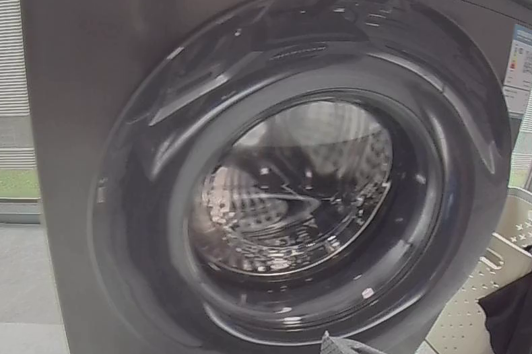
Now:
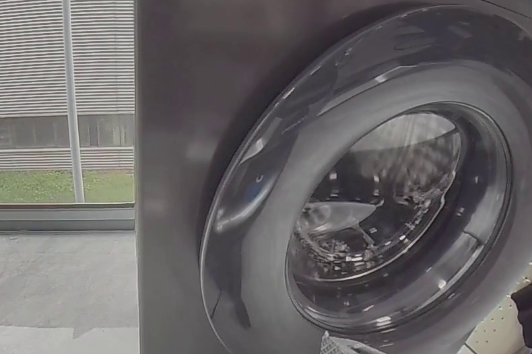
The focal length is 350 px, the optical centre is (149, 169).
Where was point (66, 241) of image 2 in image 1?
[41, 233]
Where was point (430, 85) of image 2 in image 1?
[327, 73]
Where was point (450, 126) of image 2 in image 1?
[368, 119]
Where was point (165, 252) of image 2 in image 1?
[74, 238]
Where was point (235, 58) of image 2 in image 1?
[117, 55]
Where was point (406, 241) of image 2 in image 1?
[338, 241]
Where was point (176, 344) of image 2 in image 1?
[99, 328]
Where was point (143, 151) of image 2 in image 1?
[43, 143]
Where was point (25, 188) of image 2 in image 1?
[5, 182]
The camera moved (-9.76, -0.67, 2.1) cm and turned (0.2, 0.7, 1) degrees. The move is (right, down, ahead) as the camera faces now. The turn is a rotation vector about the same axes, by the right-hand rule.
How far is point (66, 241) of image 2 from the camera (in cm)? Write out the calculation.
Match in image 1: (41, 233)
Lens distortion: small
Without the rotation = (41, 233) rotated by (-0.2, -0.7, -1) degrees = (37, 236)
Shift in x = 37 - 66 = -29 px
Pixels from centre = 37 - 149 = -112 px
Depth = (focal length * move right - pixels from centre * move ahead) / shift = (350 * (-9.76) - (-112) * 2.1) / (-29) = (-3416 - (-235.2)) / (-29) = -3180.8 / (-29) = 109.7 cm
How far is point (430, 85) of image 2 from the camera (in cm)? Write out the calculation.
Match in image 1: (327, 73)
Lens distortion: too large to triangulate
Depth by eye ~ 24.7 cm
